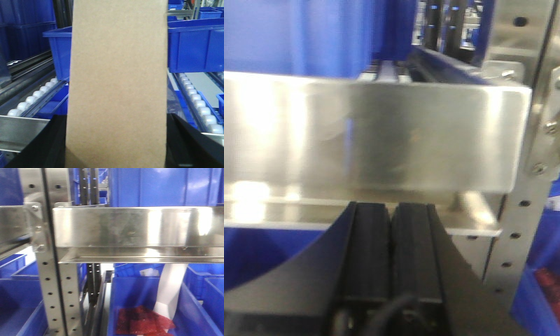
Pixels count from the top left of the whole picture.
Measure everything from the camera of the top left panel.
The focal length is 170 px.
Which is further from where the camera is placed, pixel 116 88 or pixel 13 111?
pixel 13 111

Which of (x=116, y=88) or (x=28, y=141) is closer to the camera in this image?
(x=116, y=88)

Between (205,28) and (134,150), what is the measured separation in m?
0.591

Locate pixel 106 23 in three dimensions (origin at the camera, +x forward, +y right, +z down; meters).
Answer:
(0.087, -0.003, -0.027)

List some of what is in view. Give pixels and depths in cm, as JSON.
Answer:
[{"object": "tan cardboard box", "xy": [117, 84], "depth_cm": 8.6}, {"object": "box run white roller tracks", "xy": [31, 100], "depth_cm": 49.7}]

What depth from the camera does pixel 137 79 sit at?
0.280 ft

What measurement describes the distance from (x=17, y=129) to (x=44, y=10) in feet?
2.586

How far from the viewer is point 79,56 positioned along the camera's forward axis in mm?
86

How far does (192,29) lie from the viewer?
1.869 feet

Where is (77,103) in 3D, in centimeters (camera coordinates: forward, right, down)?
(8.7, -1.7, 1.2)

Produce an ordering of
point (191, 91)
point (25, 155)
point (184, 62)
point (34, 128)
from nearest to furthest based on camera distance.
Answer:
point (25, 155), point (34, 128), point (191, 91), point (184, 62)

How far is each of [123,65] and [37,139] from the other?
5.4cm

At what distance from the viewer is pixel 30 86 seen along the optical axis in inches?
23.81

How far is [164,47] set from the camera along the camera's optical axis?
86 mm

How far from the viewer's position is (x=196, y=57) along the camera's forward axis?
0.631 metres

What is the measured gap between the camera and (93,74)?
8.6 centimetres

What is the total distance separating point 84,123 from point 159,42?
55mm

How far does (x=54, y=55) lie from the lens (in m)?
0.598
